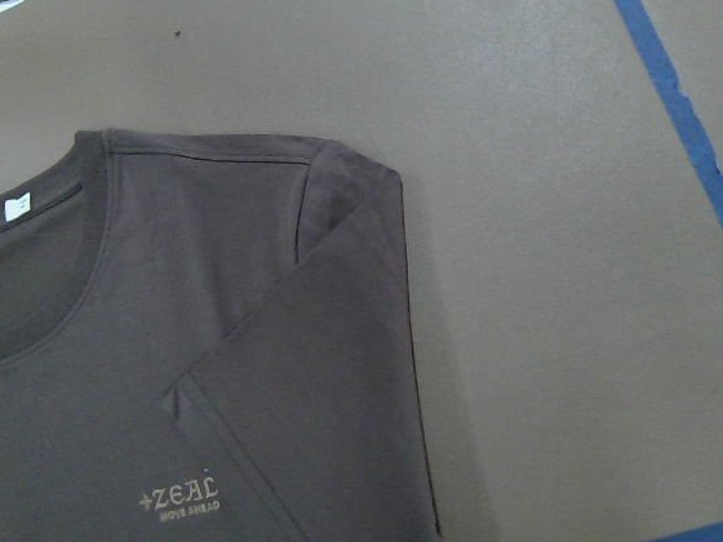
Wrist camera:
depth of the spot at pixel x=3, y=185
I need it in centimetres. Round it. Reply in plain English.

It's about 37 centimetres away.

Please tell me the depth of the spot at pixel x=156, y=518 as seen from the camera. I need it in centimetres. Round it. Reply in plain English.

Around 31 centimetres.

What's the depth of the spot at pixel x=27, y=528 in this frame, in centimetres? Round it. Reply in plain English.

That's 33 centimetres.

